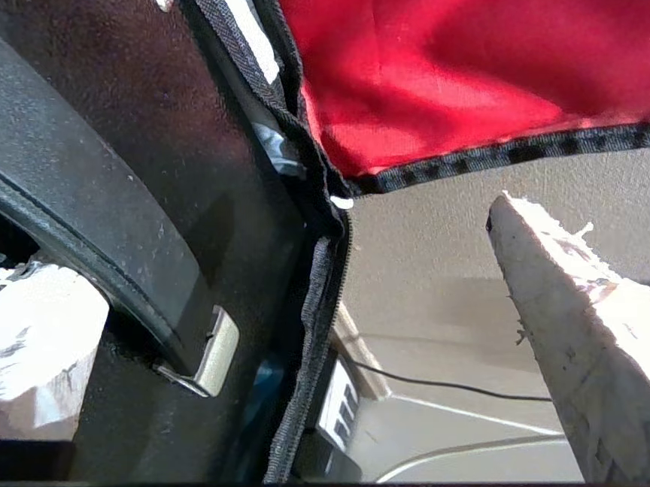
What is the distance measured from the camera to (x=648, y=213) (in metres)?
0.291

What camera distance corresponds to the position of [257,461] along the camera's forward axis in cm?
17.9

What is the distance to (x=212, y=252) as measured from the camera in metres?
0.144

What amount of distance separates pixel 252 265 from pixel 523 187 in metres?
0.201

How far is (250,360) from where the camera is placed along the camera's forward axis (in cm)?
18.6

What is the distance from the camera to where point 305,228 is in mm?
219

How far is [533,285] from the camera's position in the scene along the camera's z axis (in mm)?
97

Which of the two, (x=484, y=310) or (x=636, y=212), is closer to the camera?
(x=636, y=212)

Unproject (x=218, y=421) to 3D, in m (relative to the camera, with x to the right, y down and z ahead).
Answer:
(-0.037, 0.062, 0.165)

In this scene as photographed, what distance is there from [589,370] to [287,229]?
13.4 cm

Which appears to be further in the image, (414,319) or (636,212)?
(414,319)

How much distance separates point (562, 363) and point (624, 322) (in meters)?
0.013

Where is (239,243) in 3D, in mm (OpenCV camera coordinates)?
(-28, 0, 157)

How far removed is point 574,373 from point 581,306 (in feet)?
0.036

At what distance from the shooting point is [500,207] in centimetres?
11.2

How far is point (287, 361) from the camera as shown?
0.199 m

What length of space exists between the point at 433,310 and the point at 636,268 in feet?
0.624

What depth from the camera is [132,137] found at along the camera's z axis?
11.5 centimetres

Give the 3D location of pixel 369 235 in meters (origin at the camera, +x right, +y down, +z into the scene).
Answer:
(0.035, -0.007, 0.407)
